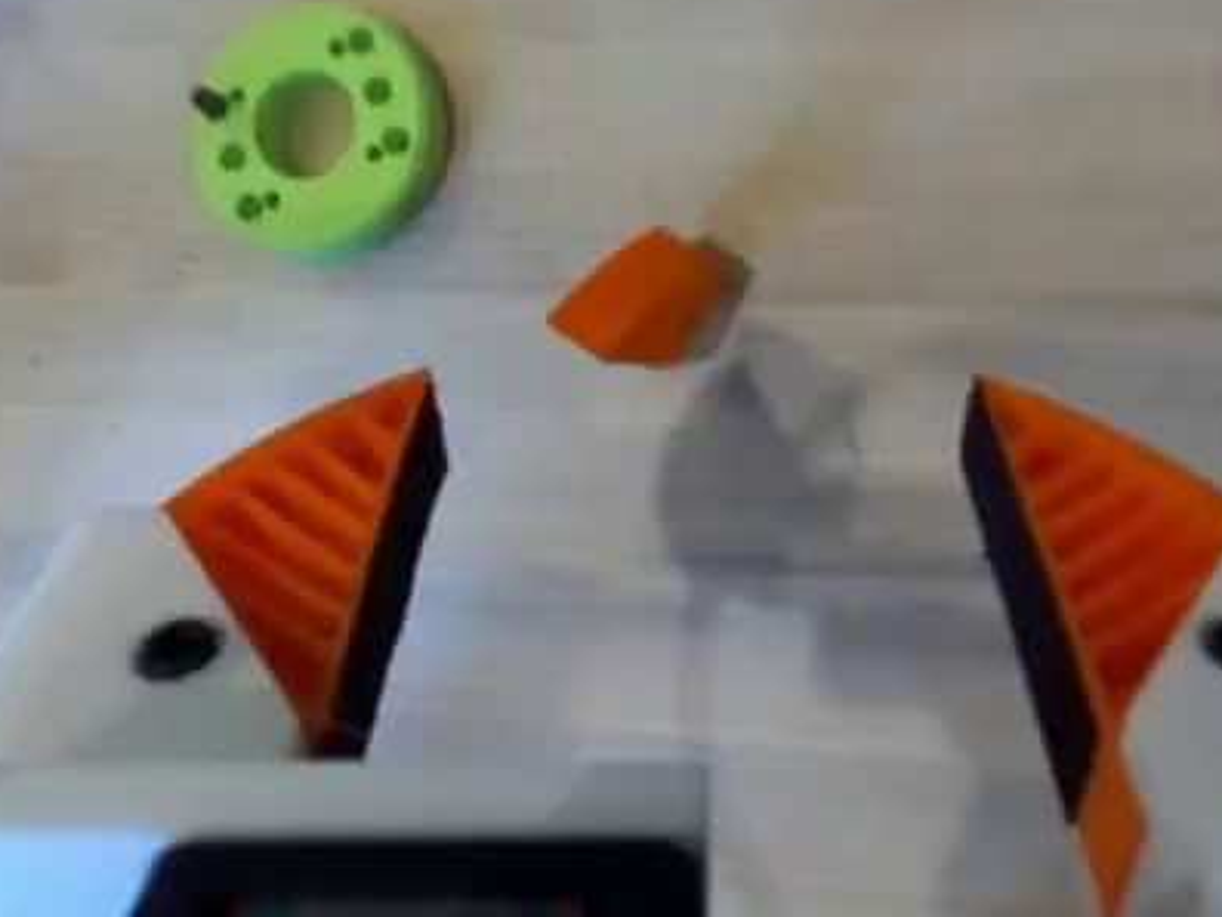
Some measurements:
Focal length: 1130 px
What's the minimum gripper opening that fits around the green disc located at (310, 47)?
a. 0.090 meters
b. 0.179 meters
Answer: a
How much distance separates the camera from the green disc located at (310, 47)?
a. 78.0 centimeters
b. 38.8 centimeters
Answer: b
